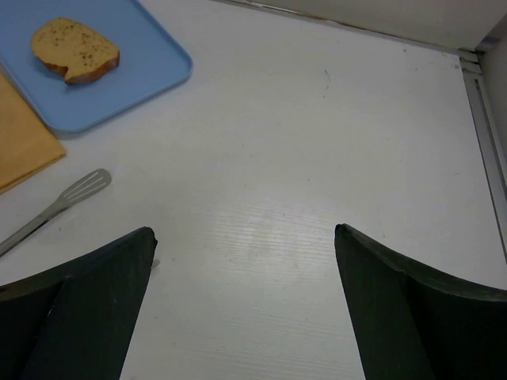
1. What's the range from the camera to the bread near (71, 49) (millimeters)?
Maybe 424 mm.
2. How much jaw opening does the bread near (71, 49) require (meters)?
Maybe 0.107 m.
